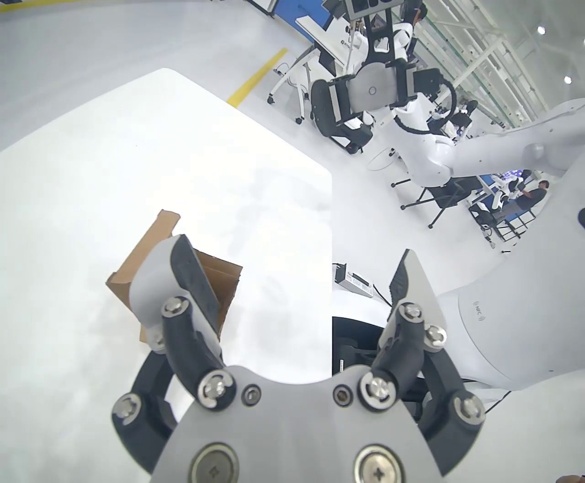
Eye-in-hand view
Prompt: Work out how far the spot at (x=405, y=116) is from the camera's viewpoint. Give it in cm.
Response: 35.2

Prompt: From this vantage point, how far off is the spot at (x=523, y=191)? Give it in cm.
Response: 402.5

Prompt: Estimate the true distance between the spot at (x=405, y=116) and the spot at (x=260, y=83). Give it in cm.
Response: 280.8

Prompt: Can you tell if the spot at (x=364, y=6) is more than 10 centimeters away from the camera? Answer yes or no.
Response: yes

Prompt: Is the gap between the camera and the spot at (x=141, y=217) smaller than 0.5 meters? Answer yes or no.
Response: yes

